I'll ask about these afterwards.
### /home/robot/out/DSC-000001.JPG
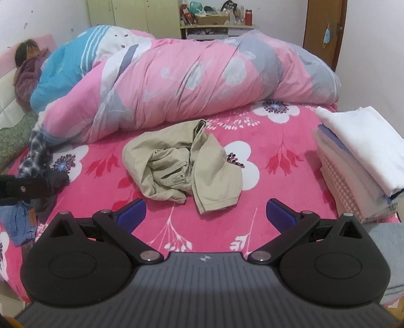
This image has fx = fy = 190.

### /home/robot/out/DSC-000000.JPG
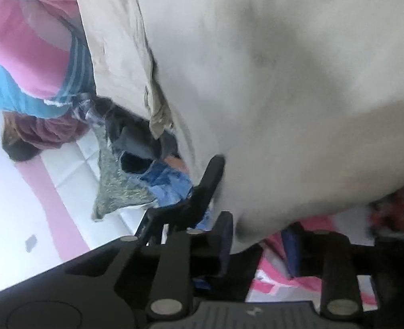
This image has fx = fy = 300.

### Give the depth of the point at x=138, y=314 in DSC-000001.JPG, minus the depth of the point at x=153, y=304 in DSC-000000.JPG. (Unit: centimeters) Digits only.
-2.8

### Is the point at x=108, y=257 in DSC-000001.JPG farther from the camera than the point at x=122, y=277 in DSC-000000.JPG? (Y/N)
N

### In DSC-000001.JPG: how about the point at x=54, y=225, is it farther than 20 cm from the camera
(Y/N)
N

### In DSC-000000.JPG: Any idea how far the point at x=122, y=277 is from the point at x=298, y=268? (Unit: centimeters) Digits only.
5.7

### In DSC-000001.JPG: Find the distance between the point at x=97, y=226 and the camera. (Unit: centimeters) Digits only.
7.9

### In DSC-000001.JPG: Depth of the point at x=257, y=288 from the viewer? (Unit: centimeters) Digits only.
4.5

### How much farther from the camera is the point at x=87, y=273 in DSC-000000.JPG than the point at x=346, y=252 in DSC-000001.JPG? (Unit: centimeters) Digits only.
2.7

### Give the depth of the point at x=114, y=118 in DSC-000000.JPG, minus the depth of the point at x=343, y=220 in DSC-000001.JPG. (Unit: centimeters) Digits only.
47.2

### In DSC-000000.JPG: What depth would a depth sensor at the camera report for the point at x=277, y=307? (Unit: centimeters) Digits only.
5.9

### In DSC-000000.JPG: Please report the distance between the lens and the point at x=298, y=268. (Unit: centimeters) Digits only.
9.3

